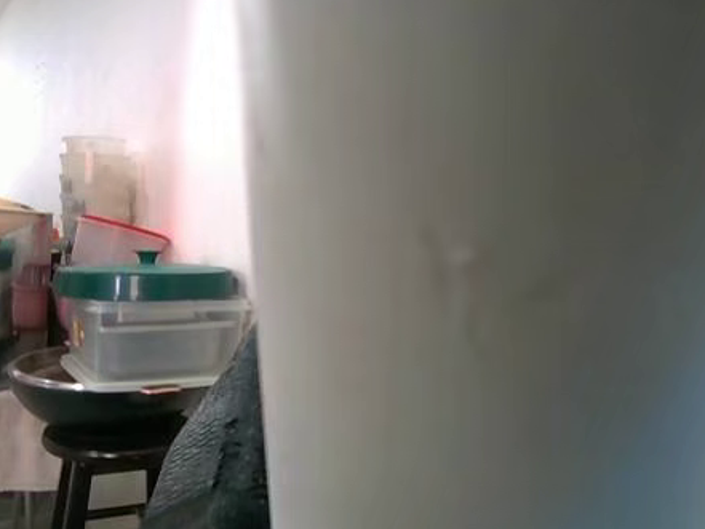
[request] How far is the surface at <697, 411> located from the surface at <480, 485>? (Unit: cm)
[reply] 2.1 centimeters
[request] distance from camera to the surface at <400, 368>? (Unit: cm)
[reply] 5.7 centimeters
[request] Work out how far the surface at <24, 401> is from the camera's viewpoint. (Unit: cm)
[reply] 107.0 centimeters
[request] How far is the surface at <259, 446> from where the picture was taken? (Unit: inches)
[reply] 2.6 inches
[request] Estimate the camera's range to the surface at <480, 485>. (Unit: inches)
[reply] 2.2 inches
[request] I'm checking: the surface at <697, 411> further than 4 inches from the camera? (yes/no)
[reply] No
